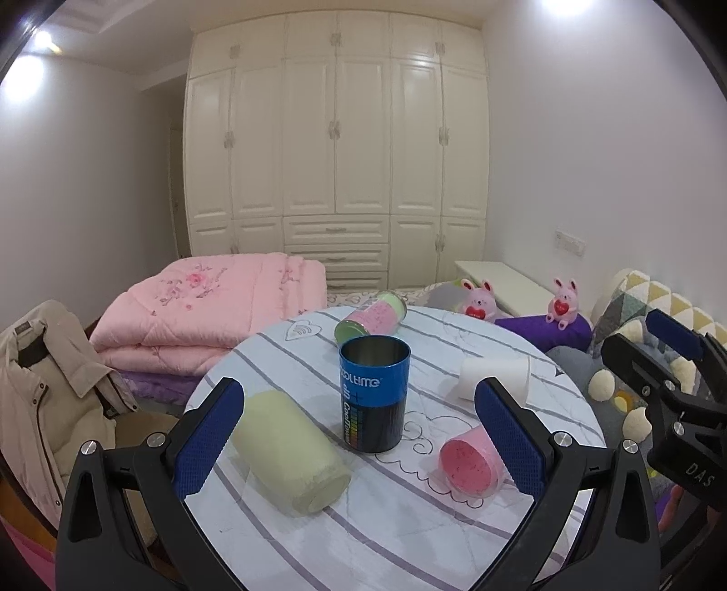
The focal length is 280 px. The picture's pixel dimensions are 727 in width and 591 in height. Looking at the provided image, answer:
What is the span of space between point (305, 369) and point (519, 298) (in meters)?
1.235

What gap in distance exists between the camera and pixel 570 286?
737 mm

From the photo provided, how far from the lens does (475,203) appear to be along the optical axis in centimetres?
198.1

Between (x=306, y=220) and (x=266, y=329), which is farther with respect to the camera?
(x=306, y=220)

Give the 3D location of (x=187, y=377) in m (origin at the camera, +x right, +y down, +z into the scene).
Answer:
(-0.604, 0.274, 0.835)

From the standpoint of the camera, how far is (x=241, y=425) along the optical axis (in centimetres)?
21.1

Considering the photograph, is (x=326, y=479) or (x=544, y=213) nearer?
(x=326, y=479)

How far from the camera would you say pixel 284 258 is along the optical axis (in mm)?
1551

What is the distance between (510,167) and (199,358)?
208.5cm

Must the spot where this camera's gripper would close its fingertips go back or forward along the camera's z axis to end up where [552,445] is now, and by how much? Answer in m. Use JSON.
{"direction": "back", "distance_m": 0.071}

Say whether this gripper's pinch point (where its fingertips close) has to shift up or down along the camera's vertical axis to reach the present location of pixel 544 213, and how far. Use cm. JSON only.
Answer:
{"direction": "up", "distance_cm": 53.5}

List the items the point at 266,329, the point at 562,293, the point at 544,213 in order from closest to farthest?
the point at 266,329, the point at 562,293, the point at 544,213

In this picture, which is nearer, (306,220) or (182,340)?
(182,340)

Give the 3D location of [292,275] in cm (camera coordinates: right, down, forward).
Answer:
(-32.7, -12.5, 137.2)

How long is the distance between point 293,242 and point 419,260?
3.195ft

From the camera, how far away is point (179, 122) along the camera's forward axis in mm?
2530

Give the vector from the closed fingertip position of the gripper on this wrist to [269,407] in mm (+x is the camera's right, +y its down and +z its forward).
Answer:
(-77, 60, 95)

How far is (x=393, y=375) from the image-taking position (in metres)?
0.228

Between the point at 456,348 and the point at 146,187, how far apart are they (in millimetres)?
3497

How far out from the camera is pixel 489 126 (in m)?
1.733

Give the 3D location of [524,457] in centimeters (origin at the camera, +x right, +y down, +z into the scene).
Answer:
(5.0, 4.8, 6.4)

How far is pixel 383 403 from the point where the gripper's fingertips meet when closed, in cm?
12.0

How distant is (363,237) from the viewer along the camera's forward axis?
2.046m

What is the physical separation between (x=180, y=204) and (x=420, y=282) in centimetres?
310.9

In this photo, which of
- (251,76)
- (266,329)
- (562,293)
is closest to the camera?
(266,329)

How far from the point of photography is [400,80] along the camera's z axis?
62.13 inches

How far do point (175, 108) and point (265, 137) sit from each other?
7.459 feet
